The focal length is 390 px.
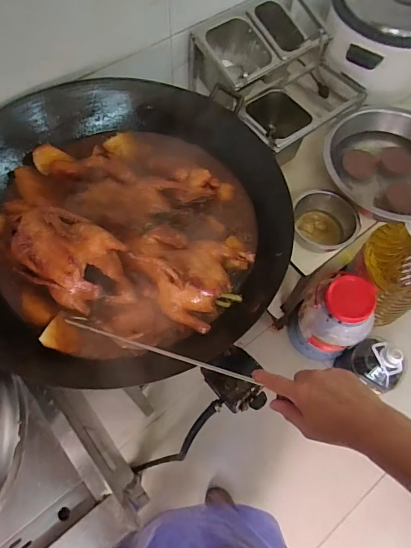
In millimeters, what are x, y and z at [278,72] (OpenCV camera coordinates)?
(230, -630, 1215)

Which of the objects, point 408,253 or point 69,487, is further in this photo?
point 408,253

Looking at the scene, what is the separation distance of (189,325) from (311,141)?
0.77 m

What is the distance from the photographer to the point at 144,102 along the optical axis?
0.79 meters

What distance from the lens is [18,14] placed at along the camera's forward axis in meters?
0.77

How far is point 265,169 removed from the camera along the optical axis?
0.80 m

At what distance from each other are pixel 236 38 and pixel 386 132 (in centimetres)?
51.3

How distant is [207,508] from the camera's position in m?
1.02

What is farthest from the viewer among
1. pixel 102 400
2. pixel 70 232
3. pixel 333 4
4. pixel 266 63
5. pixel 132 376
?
pixel 102 400

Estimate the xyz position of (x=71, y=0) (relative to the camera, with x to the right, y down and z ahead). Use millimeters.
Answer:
(-283, -578, 820)

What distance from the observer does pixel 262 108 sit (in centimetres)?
110.3

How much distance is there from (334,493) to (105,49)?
1.43m

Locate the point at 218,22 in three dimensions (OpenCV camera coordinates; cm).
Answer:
(3.4, -67.0, 103.2)

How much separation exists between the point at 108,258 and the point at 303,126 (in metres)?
0.70

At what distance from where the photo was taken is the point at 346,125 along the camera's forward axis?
1133mm

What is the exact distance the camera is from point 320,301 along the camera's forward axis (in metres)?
1.24

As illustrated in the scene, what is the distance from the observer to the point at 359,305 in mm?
1188

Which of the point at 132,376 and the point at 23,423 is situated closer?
the point at 132,376

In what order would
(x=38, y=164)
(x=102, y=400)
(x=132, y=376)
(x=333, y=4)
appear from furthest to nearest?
(x=102, y=400)
(x=333, y=4)
(x=38, y=164)
(x=132, y=376)

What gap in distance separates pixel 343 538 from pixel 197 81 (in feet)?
4.83

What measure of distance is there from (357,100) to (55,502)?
1.21m

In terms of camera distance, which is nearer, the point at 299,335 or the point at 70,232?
the point at 70,232

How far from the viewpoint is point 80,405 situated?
3.228 feet
